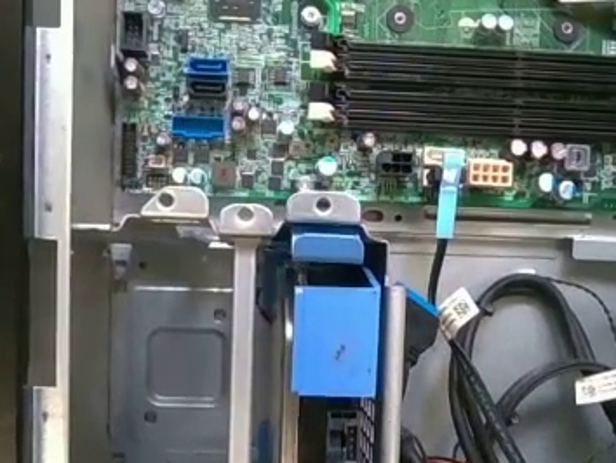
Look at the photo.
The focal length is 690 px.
Does the camera see the disk at (333,343) from a shorter distance than point (279,103)? Reply YES or NO.
YES.
Which is nearer to us in this shot, point (56,439) or the drive cage at (167,383)?
Pretty sure it's point (56,439).
how far apart the drive cage at (167,383) and the green motherboard at (265,44)
Looks like 15.7 centimetres.
